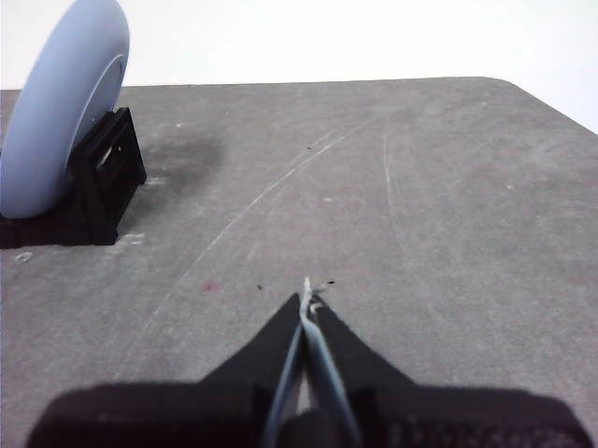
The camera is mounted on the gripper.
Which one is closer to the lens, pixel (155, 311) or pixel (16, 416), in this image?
Pixel (16, 416) is closest.

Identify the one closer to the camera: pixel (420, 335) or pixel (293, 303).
That would be pixel (293, 303).

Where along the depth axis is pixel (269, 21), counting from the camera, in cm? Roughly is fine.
About 68 cm from the camera.

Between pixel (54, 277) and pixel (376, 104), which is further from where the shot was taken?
pixel (376, 104)

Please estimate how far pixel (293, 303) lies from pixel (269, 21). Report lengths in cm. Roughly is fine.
Just about 66 cm.

